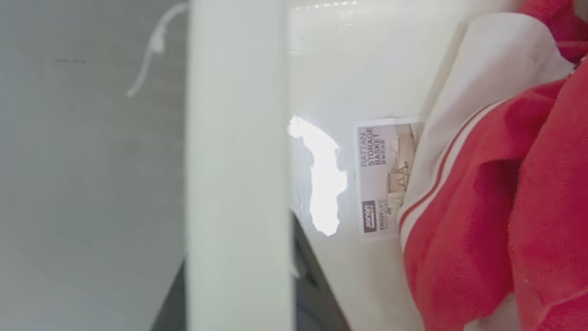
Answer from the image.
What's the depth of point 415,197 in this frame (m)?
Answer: Depth: 0.202 m.
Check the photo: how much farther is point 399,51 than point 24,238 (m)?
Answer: Depth difference is 0.039 m.
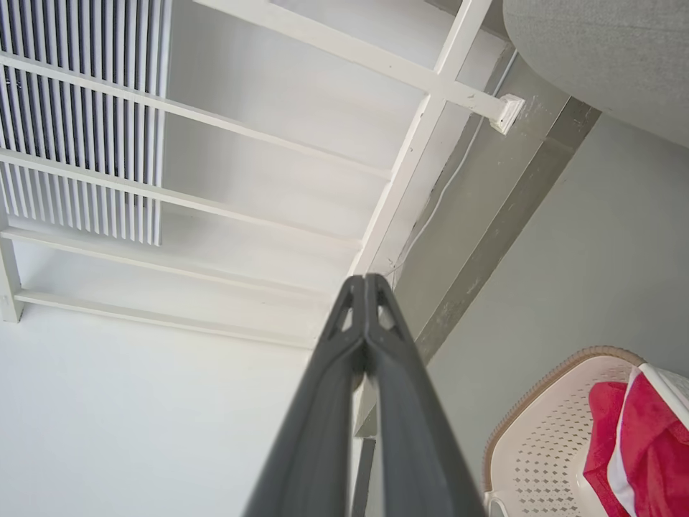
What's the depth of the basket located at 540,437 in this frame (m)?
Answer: Depth: 0.472 m.
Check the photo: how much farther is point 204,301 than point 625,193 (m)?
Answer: Depth difference is 0.554 m.
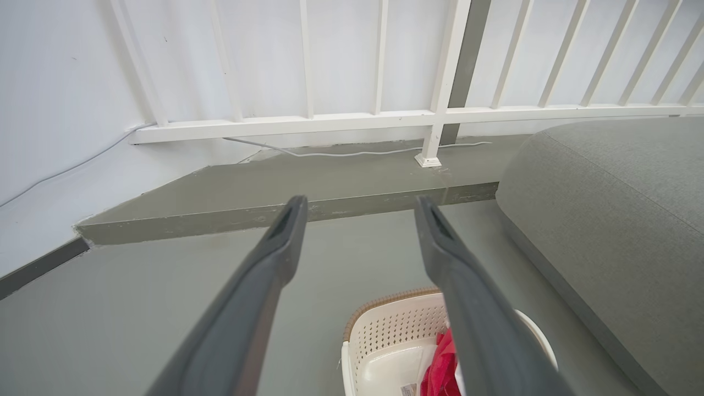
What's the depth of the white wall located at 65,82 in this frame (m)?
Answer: Depth: 0.527 m.
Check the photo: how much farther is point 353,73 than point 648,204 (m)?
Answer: Depth difference is 0.510 m.
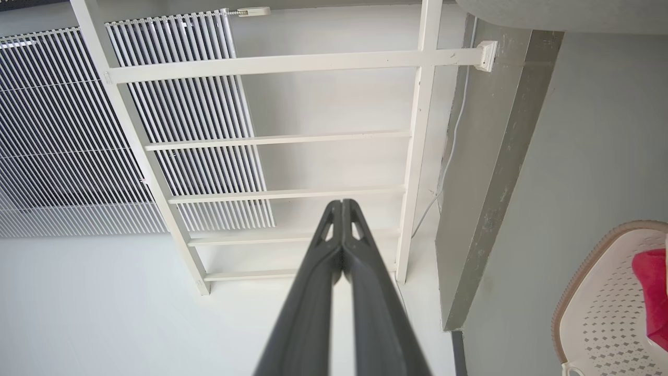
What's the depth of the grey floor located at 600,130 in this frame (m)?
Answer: Depth: 0.408 m.
